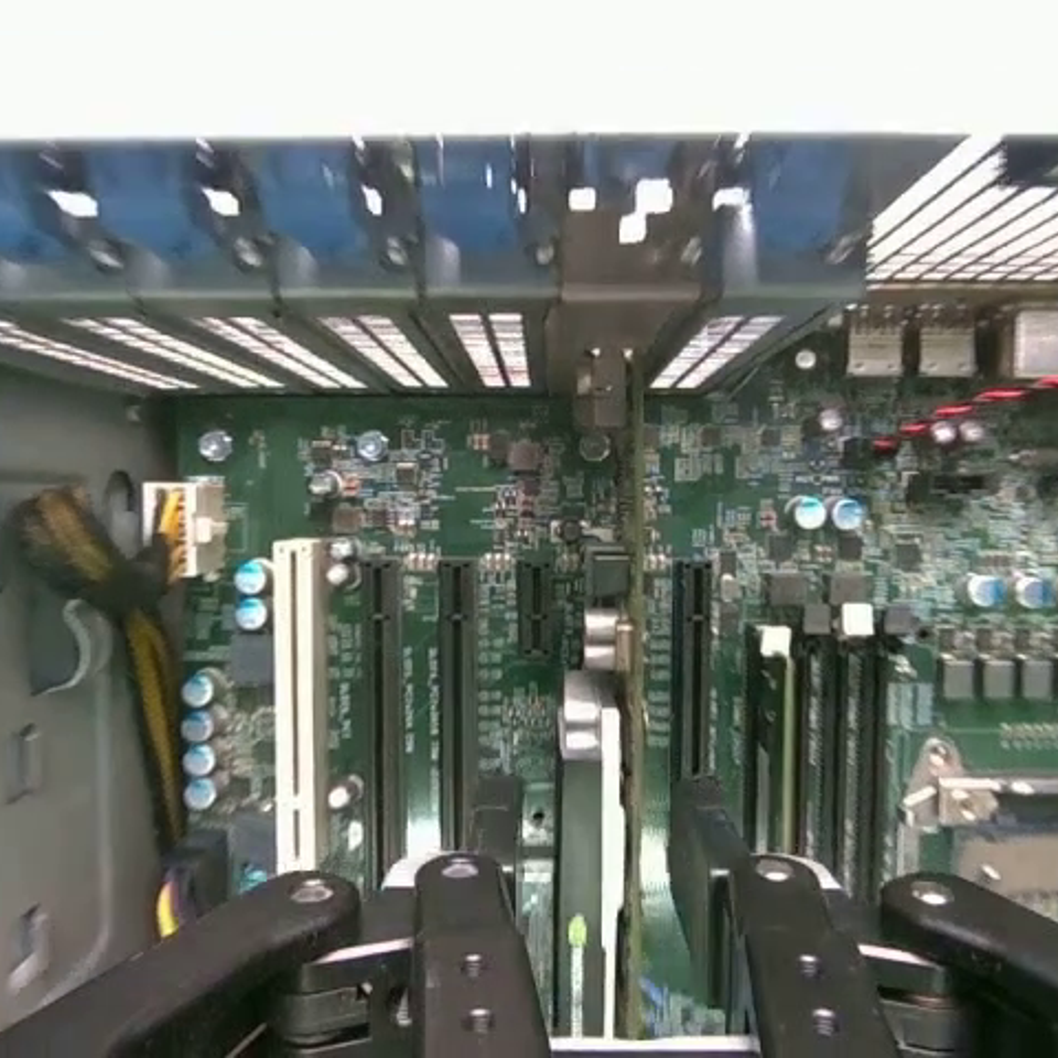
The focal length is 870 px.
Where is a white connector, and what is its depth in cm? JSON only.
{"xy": [203, 497], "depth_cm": 21.5}
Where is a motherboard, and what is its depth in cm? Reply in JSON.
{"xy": [924, 627], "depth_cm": 23.1}
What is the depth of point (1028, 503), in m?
0.230
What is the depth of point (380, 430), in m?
0.230
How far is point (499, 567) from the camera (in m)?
0.231
